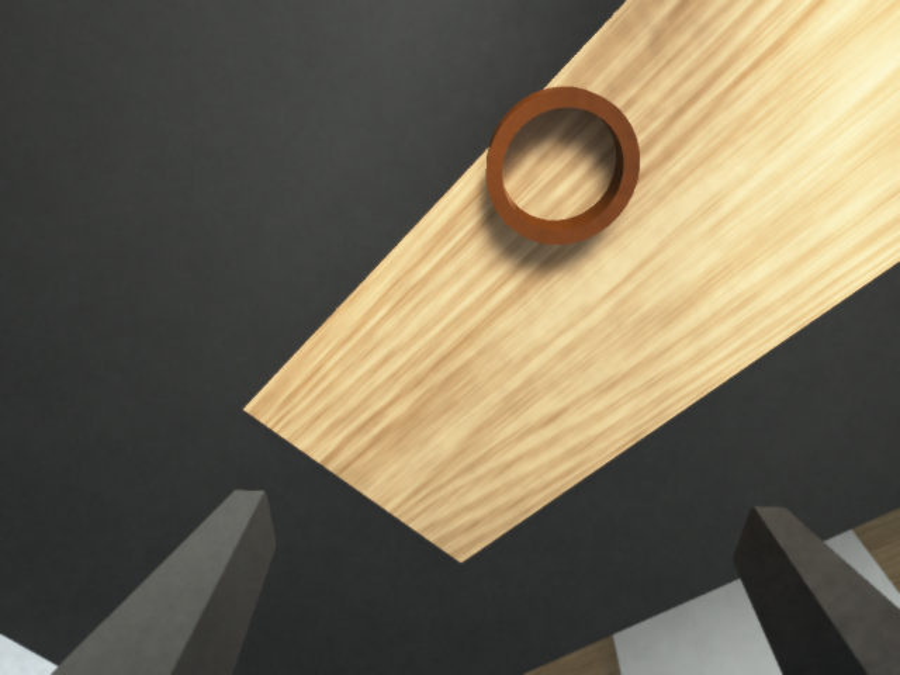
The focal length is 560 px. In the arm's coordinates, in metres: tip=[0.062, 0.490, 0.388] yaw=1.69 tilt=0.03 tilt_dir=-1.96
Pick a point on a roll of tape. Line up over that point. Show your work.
Roll of tape: at (606, 201)
Spot straight below the gripper: (491, 198)
Error right in the picture ≈ 0.075 m
Error up in the picture ≈ 0.003 m
Picture right, in the arm's axes = (cos(yaw), sin(yaw)) = (cos(1.69), sin(1.69)) = (-0.119, 0.993)
Picture up, in the arm's axes = (-sin(yaw), cos(yaw)) = (-0.993, -0.119)
Move = error right × picture right + error up × picture up = 0.075 × (-0.119, 0.993) + 0.003 × (-0.993, -0.119) = (-0.012, 0.074) m
New position = tip + move = (0.062, 0.490) + (-0.012, 0.074) = (0.050, 0.564) m
Length of the move = √((-0.012)² + 0.074²) = 0.075 m
Lined up before moving (within 0.02 m)? 0.075 ≥ 0.02, so no
